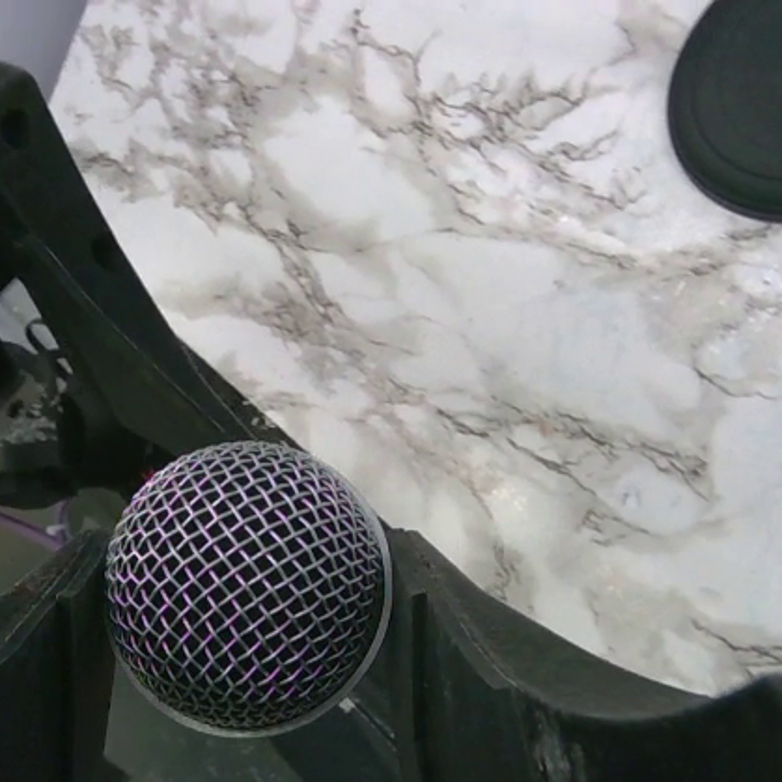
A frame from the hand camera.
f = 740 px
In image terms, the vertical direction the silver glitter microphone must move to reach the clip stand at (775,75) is up.
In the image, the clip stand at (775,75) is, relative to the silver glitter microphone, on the right.
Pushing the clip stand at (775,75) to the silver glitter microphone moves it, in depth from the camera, closer
